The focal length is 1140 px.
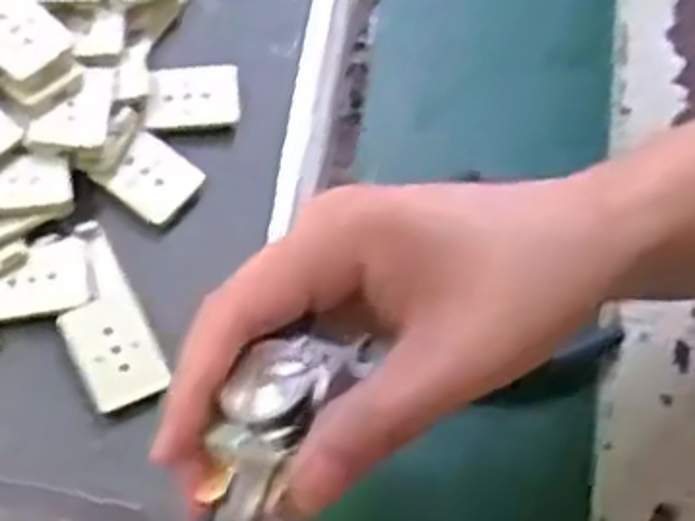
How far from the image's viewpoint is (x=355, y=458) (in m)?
0.294

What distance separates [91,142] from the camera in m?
0.404

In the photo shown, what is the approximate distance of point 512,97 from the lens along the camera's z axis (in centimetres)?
51.2

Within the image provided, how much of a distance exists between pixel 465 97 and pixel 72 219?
0.618 ft

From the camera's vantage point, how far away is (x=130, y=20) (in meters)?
0.440

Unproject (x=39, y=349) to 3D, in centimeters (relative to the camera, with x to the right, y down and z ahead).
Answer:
(-10.6, 3.1, 38.3)

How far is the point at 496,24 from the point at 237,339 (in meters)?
0.277

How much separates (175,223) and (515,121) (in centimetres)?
16.7

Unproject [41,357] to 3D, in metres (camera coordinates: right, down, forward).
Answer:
(-0.105, 0.033, 0.383)

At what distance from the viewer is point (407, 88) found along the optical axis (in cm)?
51.1

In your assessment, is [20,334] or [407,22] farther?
[407,22]

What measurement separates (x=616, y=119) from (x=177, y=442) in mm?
285

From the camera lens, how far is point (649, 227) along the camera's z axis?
34.1cm

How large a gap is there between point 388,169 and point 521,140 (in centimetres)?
5.6

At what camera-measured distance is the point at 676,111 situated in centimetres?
51.7

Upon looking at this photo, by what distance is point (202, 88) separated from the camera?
44.0 cm

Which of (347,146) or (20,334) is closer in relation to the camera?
(20,334)

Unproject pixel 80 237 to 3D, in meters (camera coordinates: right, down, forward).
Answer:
(-0.095, -0.009, 0.401)

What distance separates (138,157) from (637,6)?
0.809ft

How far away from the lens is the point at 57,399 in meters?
0.378
